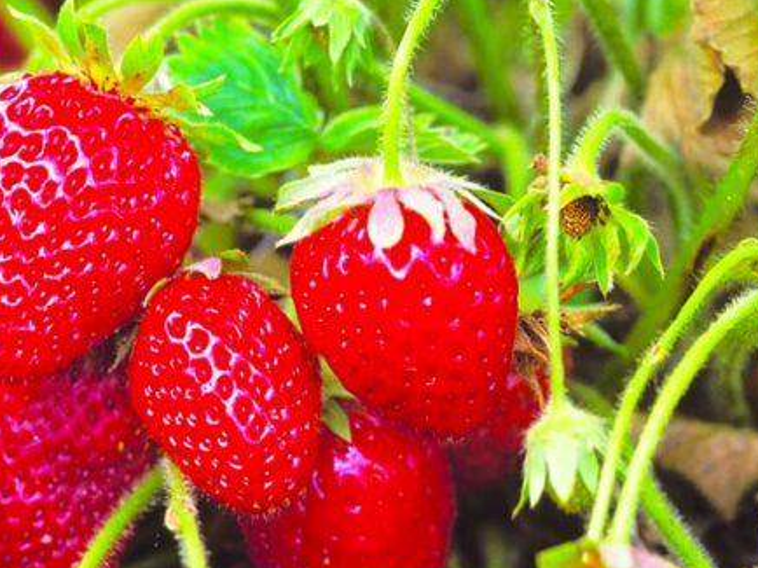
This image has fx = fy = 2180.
Which one's nearer, the serrated green leaf at (247, 100) or the strawberry stem at (554, 177)?
Answer:
the strawberry stem
How long is the strawberry calyx at (383, 201) please?
Answer:
2.9 centimeters
Hey, which is nearer the camera, the withered leaf at (729, 458) or the ripe red strawberry at (60, 221)?
Answer:
the ripe red strawberry
